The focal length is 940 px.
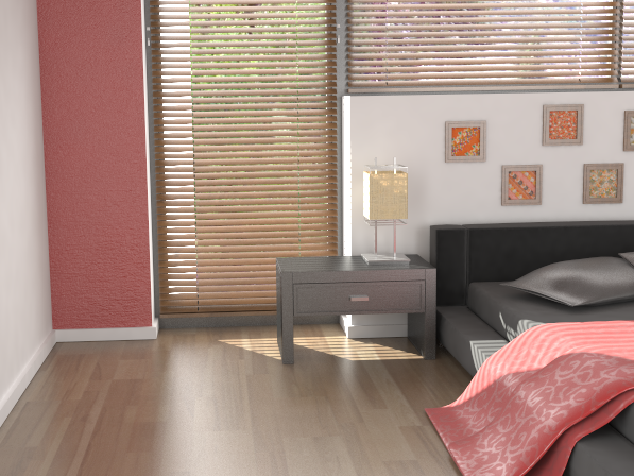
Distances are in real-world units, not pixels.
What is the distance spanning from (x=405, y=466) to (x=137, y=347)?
1.89 meters

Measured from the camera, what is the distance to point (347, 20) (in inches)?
189

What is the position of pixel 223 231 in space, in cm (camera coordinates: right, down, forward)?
(-49, -4, 487)

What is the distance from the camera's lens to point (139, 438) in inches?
132

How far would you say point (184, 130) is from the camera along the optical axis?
4.78m

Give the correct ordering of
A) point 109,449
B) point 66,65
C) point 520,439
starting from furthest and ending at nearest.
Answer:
point 66,65, point 109,449, point 520,439

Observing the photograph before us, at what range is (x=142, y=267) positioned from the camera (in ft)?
15.4

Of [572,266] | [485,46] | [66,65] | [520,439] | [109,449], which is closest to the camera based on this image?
[520,439]

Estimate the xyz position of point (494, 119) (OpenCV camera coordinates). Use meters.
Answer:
(0.87, -0.58, 4.67)

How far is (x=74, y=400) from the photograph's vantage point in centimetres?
377

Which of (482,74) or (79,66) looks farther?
(482,74)

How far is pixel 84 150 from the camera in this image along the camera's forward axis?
4570mm

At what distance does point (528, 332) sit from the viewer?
3598mm

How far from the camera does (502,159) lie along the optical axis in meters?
4.70

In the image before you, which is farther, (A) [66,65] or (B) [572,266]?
(A) [66,65]

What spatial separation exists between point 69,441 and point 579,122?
2.88 m

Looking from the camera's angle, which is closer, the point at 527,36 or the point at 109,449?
the point at 109,449

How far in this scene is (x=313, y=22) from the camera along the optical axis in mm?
4775

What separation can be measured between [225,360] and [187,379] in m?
0.33

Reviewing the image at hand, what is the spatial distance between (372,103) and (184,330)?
59.9 inches

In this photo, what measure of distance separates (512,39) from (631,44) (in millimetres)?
630

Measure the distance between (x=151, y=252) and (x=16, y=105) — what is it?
1.14 m

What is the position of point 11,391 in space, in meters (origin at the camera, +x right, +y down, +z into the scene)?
(-1.21, 0.61, 3.68)
